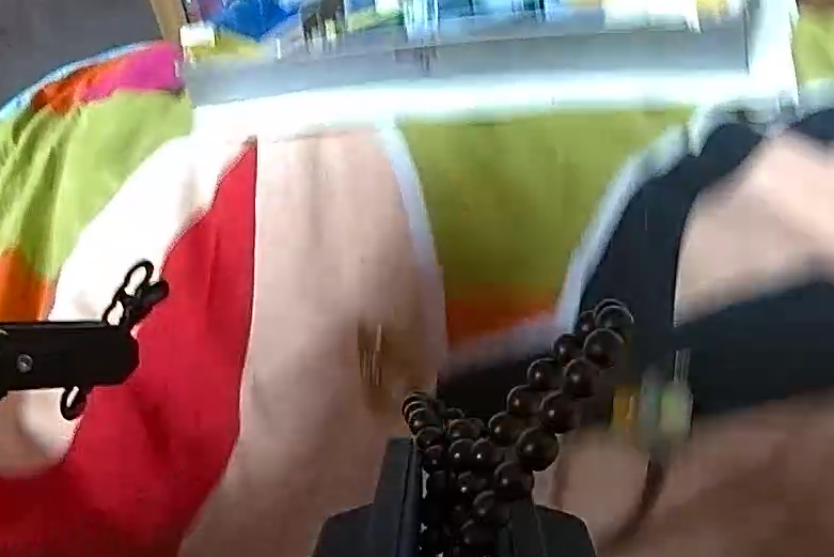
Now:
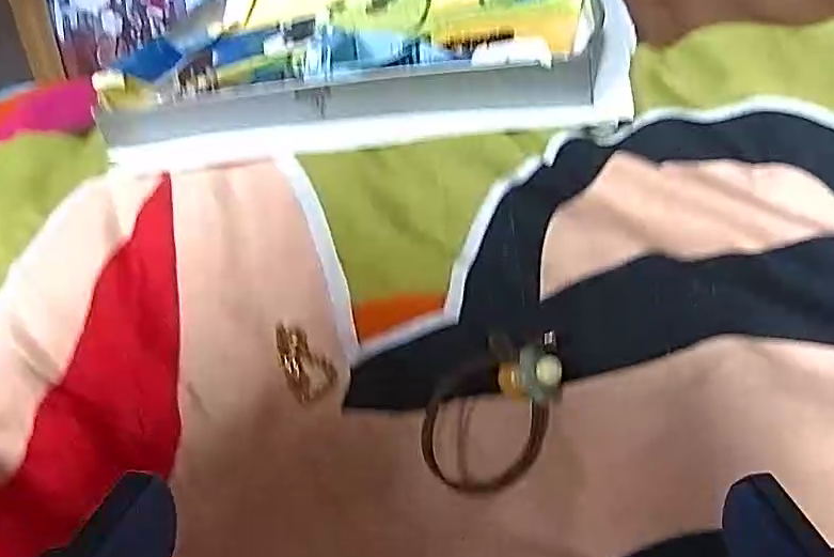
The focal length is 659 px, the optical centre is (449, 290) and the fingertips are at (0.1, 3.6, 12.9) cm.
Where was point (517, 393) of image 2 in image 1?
[635, 426]
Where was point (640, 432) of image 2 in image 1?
[782, 489]
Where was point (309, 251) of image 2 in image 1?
[402, 235]
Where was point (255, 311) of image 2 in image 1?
[336, 302]
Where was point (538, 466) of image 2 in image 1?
[652, 518]
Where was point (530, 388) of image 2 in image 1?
[652, 420]
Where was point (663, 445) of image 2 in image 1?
[809, 509]
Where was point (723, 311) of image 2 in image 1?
out of view
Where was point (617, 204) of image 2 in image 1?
[775, 206]
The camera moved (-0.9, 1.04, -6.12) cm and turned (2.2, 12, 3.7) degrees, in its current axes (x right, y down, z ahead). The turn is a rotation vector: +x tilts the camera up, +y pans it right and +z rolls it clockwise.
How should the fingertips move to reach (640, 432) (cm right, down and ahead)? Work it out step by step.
Same point in image 1: (782, 489)
Lens distortion: too large to triangulate
Depth ≈ 26.6 cm
Right of the camera ≈ 8.1 cm
Down from the camera ≈ 6.0 cm
Offset = (right, down, depth) − fingertips = (8.1, 6.0, 26.6) − (0.1, 3.6, 12.9) = (8.0, 2.4, 13.7) cm
Between the fingers? no
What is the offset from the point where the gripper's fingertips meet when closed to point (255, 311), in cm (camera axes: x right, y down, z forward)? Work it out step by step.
Same point in image 1: (336, 302)
Lens distortion: too large to triangulate
Depth ≈ 36.1 cm
Right of the camera ≈ -11.0 cm
Down from the camera ≈ 1.2 cm
Offset = (right, down, depth) − fingertips = (-11.0, 1.2, 36.1) − (0.1, 3.6, 12.9) = (-11.1, -2.4, 23.2) cm
Between the fingers? no
